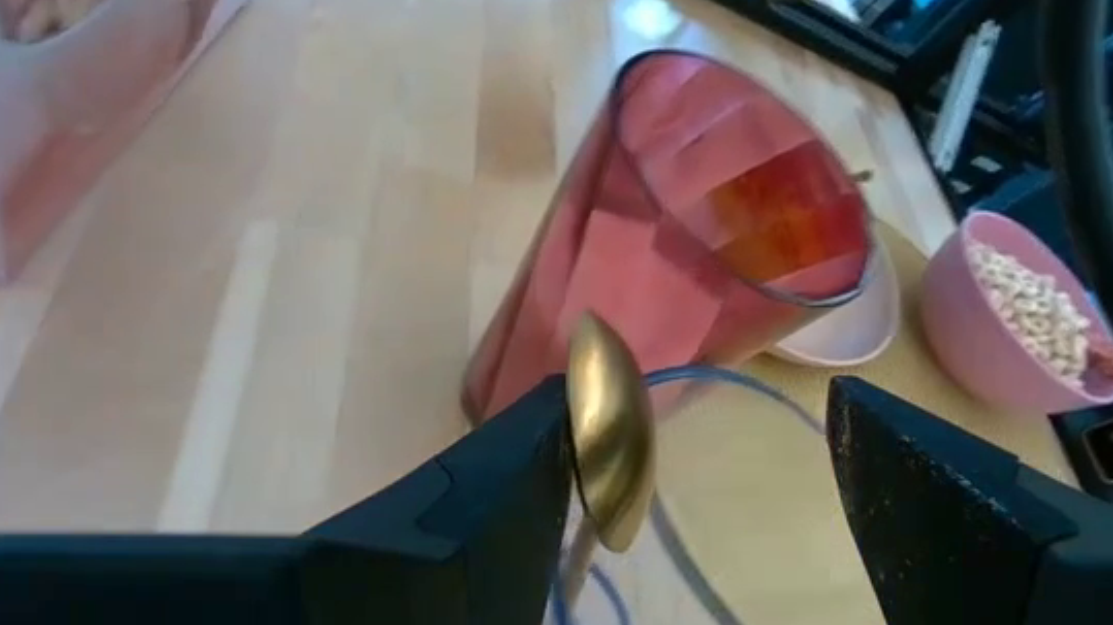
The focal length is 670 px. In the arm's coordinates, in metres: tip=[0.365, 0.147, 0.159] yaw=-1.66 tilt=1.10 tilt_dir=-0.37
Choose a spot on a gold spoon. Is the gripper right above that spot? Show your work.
Gold spoon: at (624, 471)
Spot straight below the gripper: (424, 622)
Gap right in the picture ~ -0.011 m, after correcting for the viewing angle (in raw pixels, the point is right of the landing spot)
Gap up in the picture ~ -0.012 m, after correcting for the viewing angle (in raw pixels, the point is above the landing spot)
Picture right, in the arm's axes = (cos(yaw), sin(yaw)) = (cos(-1.66), sin(-1.66)) = (-0.089, -0.996)
Picture up, in the arm's axes = (-sin(yaw), cos(yaw)) = (0.996, -0.089)
Move = gap right * picture right + gap up * picture up = -0.011 * (-0.089, -0.996) + (-0.012) * (0.996, -0.089) = (-0.011, 0.012) m
Target = tip + move = (0.365, 0.147) + (-0.011, 0.012) = (0.354, 0.159) m
Distance to move = sqrt((-0.011)**2 + 0.012**2) = 0.016 m
Lined up (within 0.02 m)? 0.016 < 0.02, so yes
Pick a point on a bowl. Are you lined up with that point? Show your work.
Bowl: at (983, 357)
Spot straight below the gripper: (424, 622)
Gap right in the picture ~ 0.330 m
Gap up in the picture ~ 0.191 m
Picture right, in the arm's axes = (cos(yaw), sin(yaw)) = (cos(-1.66), sin(-1.66)) = (-0.089, -0.996)
Picture up, in the arm's axes = (-sin(yaw), cos(yaw)) = (0.996, -0.089)
Move = gap right * picture right + gap up * picture up = 0.330 * (-0.089, -0.996) + 0.191 * (0.996, -0.089) = (0.161, -0.346) m
Target = tip + move = (0.365, 0.147) + (0.161, -0.346) = (0.526, -0.199) m
Distance to move = sqrt(0.161**2 + (-0.346)**2) = 0.382 m
Lined up (within 0.02 m)? 0.382 >= 0.02, so no
